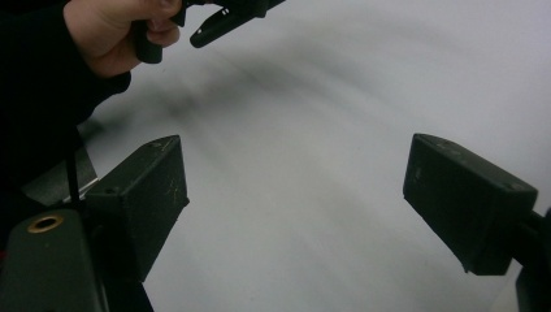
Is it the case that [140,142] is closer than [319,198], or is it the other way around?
[319,198]

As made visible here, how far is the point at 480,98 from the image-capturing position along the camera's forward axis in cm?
23.7

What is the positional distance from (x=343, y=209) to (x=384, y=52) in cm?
19.4

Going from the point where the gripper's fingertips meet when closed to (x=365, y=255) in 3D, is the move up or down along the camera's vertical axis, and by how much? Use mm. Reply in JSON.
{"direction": "down", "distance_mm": 56}

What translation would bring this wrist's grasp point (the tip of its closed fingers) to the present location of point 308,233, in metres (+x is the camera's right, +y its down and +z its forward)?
(0.015, 0.046, 0.088)

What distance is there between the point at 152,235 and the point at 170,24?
0.232m

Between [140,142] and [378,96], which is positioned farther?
[140,142]

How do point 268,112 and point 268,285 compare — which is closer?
point 268,285

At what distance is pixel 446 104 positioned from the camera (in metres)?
0.242

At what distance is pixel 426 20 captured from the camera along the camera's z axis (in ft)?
1.060

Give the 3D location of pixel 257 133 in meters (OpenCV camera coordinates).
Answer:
(-0.016, -0.023, 0.274)

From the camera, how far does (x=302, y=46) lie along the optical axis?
1.145 ft

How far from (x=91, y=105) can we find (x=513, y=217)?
1.176 feet

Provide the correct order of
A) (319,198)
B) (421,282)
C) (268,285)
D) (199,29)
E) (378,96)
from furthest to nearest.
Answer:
(378,96)
(199,29)
(319,198)
(268,285)
(421,282)

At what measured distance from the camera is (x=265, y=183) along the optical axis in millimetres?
235

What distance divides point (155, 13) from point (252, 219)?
183mm

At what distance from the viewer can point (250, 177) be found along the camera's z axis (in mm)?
244

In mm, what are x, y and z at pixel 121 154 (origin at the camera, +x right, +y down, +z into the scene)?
(-165, -3, 303)

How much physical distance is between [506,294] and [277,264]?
130 mm

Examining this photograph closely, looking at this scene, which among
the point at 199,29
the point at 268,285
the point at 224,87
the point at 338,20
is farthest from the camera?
the point at 338,20

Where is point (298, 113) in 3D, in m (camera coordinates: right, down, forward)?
(0.023, -0.042, 0.278)

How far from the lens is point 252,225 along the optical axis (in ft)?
0.705

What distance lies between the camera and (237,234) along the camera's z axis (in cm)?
21.3

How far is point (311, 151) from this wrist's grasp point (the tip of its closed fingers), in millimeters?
135

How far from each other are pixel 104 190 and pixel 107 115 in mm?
344

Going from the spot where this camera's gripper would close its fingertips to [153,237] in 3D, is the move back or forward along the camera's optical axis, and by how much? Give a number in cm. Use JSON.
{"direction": "back", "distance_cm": 3.3}

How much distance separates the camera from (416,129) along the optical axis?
233mm
